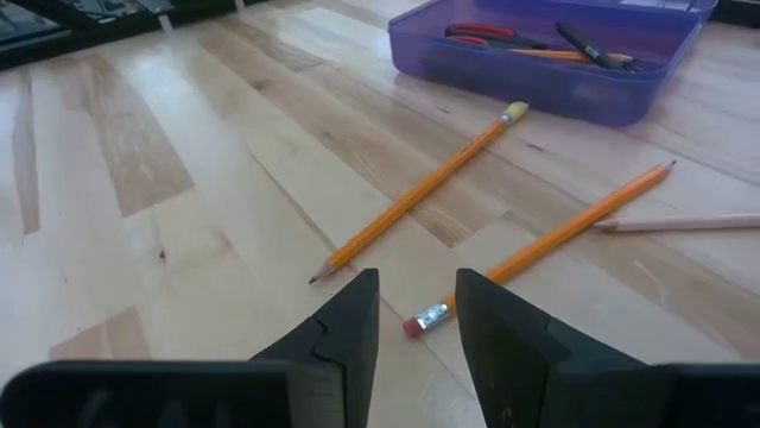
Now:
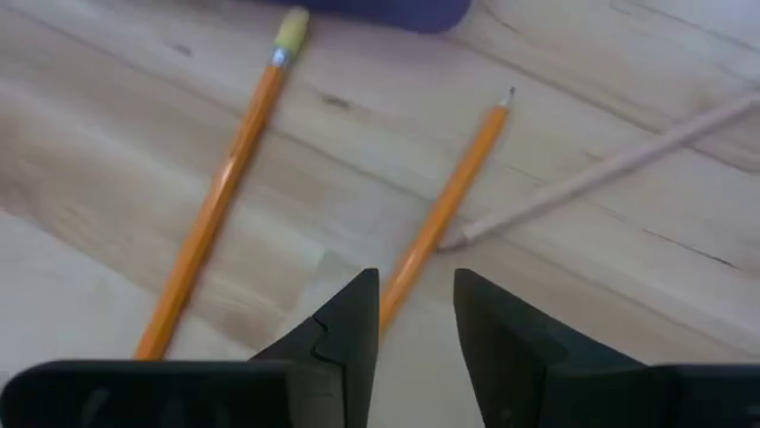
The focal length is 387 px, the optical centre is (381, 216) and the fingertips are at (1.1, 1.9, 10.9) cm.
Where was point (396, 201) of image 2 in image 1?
[562, 198]
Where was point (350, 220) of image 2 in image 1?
[528, 200]
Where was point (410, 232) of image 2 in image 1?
[570, 214]
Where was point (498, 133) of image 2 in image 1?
[657, 181]
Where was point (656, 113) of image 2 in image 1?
out of view
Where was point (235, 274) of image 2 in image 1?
[445, 206]
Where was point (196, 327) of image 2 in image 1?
[413, 222]
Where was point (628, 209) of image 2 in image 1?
out of view
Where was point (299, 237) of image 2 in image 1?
[491, 200]
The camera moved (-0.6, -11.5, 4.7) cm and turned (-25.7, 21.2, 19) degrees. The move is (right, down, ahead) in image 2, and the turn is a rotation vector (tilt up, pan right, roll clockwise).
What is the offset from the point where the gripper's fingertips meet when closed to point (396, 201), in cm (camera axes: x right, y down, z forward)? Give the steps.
In image 1: (562, 198)
Lens distortion: small
With the camera's turn undone = (562, 198) rotated by (25.7, -21.2, -19) degrees = (376, -21)
Shift in y = -21 - 201 = -222 px
Pixels from centre = -21 - 216 = -237 px
Depth = (focal length * move down - pixels from centre * move ahead) / shift = (387 * (-11.5) - (-237) * 4.7) / (-222) = (-4450.5 - (-1113.9)) / (-222) = -3336.6 / (-222) = 15.0 cm
Right of the camera = (x - centre x) * depth / focal length = (396 - 381) * 15.0 / 387 = 0.6 cm
Down from the camera = (y - centre y) * depth / focal length = (201 - 216) * 15.0 / 387 = -0.6 cm
Offset = (right, down, depth) - fingertips = (0.6, -0.6, 15.0) - (1.1, 1.9, 10.9) = (-0.5, -2.5, 4.1) cm
Between the fingers? no
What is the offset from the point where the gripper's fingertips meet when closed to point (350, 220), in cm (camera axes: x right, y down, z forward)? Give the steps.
In image 1: (528, 200)
Lens distortion: small
With the camera's turn undone = (528, 200) rotated by (25.7, -21.2, -19) degrees = (343, -11)
Shift in y = -11 - 220 = -231 px
Pixels from centre = -11 - 216 = -227 px
Depth = (focal length * move down - pixels from centre * move ahead) / shift = (387 * (-11.5) - (-227) * 4.7) / (-231) = (-4450.5 - (-1066.9)) / (-231) = -3383.6 / (-231) = 14.6 cm
Right of the camera = (x - centre x) * depth / focal length = (350 - 381) * 14.6 / 387 = -1.2 cm
Down from the camera = (y - centre y) * depth / focal length = (220 - 216) * 14.6 / 387 = 0.2 cm
Offset = (right, down, depth) - fingertips = (-1.2, 0.2, 14.6) - (1.1, 1.9, 10.9) = (-2.3, -1.7, 3.7) cm
Between the fingers? no
